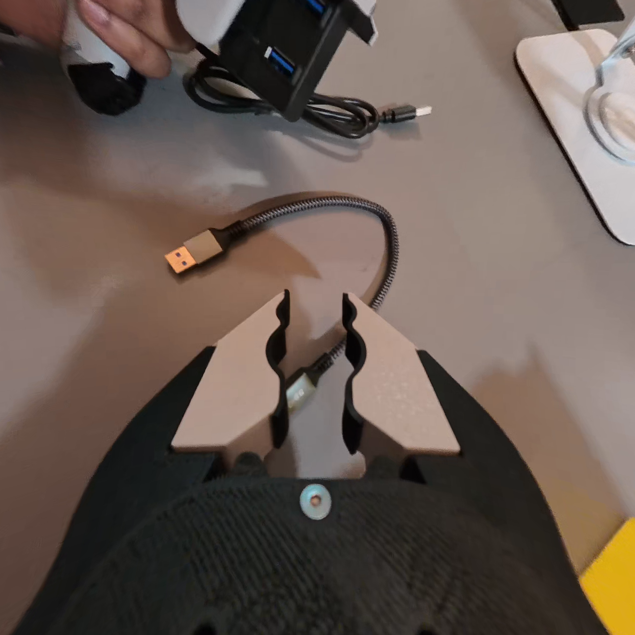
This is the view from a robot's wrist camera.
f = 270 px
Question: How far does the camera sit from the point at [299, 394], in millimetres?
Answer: I'd estimate 149 millimetres.

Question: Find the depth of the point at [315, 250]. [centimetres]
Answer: Maybe 17.6 centimetres.

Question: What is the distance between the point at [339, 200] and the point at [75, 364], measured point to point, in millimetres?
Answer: Approximately 177 millimetres.

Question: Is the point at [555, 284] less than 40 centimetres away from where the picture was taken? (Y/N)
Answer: Y

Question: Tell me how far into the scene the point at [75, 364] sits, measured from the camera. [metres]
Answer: Roughly 0.135 metres from the viewpoint.

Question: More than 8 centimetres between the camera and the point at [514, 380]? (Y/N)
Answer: Y

